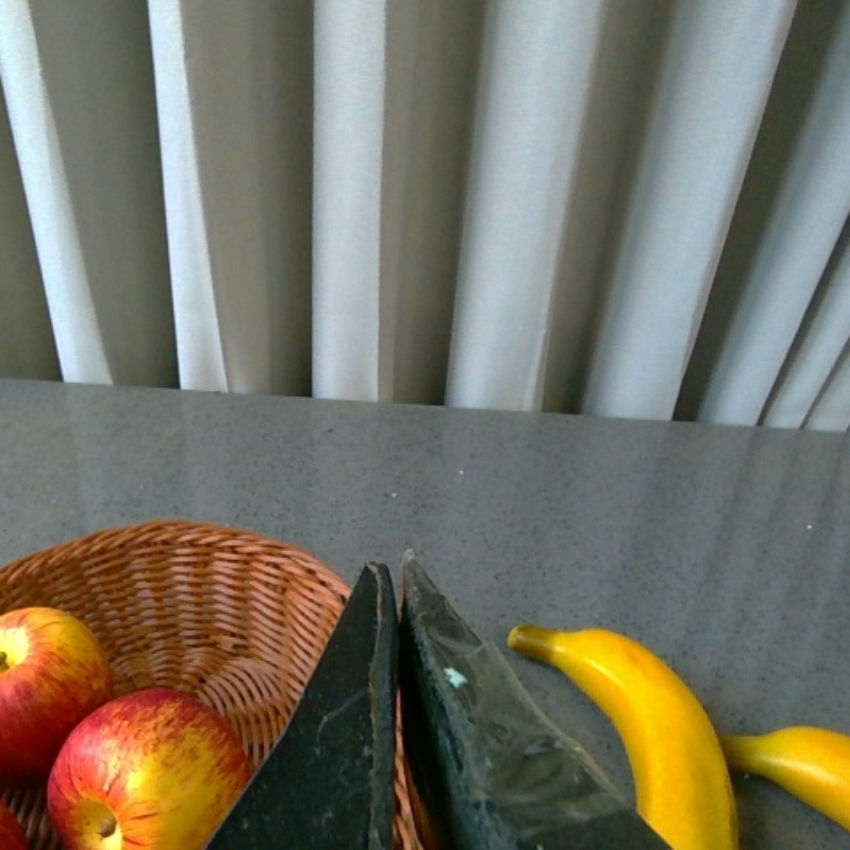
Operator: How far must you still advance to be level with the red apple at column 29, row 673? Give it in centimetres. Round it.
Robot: 13 centimetres from the fingertips.
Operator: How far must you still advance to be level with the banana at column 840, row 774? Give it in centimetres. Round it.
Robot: 12 centimetres from the fingertips.
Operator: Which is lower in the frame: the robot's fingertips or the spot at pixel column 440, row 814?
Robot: The spot at pixel column 440, row 814 is lower in the frame.
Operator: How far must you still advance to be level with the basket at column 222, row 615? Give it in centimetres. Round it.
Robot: 22 centimetres from the fingertips.
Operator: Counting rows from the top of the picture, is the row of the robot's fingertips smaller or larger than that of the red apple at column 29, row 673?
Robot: The row number is smaller for the robot's fingertips.
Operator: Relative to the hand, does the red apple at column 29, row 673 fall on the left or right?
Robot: Left, that's it.
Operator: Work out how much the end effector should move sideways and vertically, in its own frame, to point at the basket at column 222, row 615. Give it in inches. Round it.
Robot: The sideways and vertical offset from the gripper's axis to the basket at column 222, row 615 is 3 inches to the left and 9 inches down.
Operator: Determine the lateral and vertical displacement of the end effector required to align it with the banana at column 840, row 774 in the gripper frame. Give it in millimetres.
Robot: In the gripper frame, pointing the fingers straight at the banana at column 840, row 774 calls for a shift of 229 millimetres to the right and 228 millimetres down.
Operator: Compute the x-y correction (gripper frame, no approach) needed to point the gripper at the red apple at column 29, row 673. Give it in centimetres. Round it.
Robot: Aligning the claw with the red apple at column 29, row 673 in the tool frame takes 13 centimetres to the left and 17 centimetres down.
